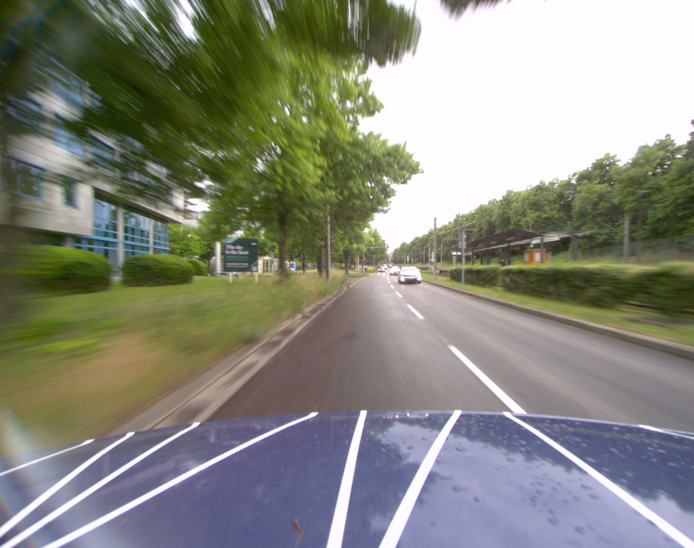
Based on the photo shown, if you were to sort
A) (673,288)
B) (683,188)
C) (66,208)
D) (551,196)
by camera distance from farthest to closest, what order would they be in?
(551,196) → (683,188) → (66,208) → (673,288)

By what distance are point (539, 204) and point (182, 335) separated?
66521mm

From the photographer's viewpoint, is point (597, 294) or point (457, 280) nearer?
point (597, 294)

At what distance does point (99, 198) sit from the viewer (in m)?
4.71

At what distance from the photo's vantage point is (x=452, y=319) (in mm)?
8123

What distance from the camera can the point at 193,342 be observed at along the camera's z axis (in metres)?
5.01

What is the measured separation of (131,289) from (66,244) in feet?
26.5

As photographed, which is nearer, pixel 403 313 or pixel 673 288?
pixel 673 288

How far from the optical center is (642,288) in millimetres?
6643

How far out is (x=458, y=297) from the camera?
13155 millimetres

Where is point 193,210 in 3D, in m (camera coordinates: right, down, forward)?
(-2.24, -0.94, 4.27)

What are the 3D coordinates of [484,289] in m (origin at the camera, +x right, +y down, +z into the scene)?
(7.85, 0.89, 15.32)

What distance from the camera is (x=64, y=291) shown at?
12343 millimetres

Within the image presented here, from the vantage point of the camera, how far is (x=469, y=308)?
9.99 m

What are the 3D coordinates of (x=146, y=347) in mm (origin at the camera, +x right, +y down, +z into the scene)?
(-2881, 1059, 4265)

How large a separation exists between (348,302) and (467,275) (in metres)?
10.5

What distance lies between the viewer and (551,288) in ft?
33.6

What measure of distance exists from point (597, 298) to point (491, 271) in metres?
7.80

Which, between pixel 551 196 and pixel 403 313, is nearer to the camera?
pixel 403 313

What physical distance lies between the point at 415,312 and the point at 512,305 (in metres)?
3.36

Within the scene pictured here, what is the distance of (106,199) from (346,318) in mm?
6517

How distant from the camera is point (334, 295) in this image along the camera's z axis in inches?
609

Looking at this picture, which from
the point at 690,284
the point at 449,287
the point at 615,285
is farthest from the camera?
the point at 449,287
